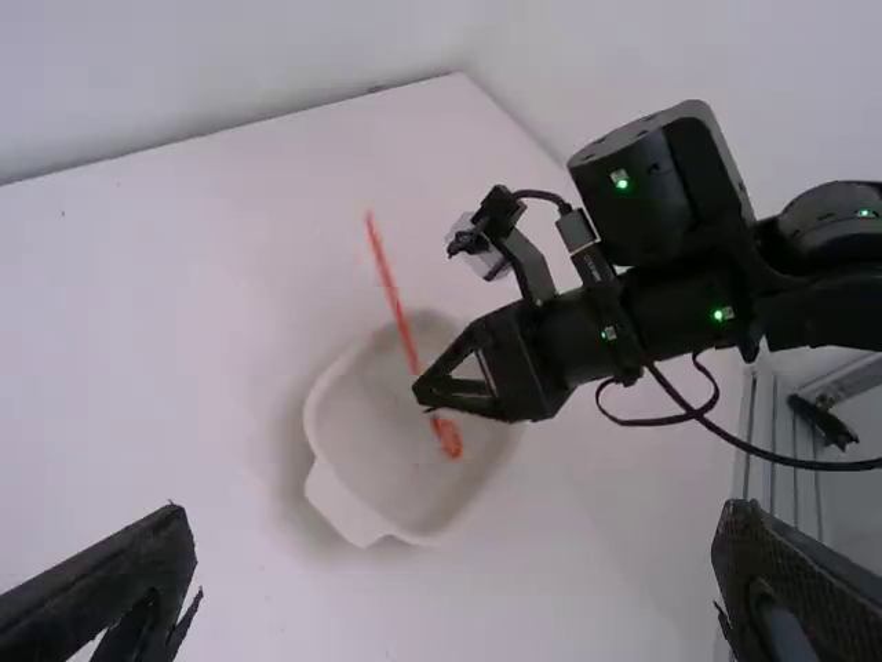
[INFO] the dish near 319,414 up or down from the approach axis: down
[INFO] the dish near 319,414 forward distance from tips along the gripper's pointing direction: 10 in
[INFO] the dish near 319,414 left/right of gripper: left
